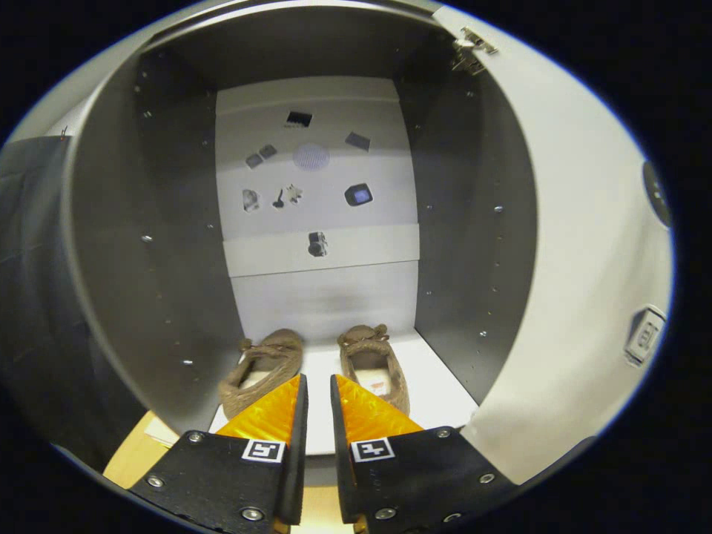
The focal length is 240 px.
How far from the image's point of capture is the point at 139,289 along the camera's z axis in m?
0.148

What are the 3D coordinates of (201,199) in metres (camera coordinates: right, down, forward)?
(-0.214, -0.114, 0.283)

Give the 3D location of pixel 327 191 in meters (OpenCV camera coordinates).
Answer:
(-0.043, -0.141, 0.377)

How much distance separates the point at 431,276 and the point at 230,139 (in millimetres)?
431

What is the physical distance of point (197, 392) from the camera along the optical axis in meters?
0.200

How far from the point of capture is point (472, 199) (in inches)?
10.11

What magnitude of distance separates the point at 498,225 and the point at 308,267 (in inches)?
11.49

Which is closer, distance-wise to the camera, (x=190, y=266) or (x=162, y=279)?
(x=162, y=279)

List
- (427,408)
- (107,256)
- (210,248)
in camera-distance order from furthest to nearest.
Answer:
(210,248), (427,408), (107,256)

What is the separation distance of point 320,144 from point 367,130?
0.297 ft

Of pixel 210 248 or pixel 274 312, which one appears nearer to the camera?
pixel 210 248

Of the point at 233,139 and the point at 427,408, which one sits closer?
the point at 427,408

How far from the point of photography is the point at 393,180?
0.391m

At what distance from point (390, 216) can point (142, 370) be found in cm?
41.3

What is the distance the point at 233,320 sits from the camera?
36.4 centimetres

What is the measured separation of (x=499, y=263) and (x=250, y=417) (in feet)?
0.851

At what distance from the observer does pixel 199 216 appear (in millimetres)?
277

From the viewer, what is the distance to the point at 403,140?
0.377m

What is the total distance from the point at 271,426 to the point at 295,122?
1.484 feet

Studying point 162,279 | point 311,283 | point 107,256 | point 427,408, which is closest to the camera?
point 107,256

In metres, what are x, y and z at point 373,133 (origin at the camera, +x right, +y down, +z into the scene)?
(0.041, -0.267, 0.367)

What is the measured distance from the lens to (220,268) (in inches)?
13.33

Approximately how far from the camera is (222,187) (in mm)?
338
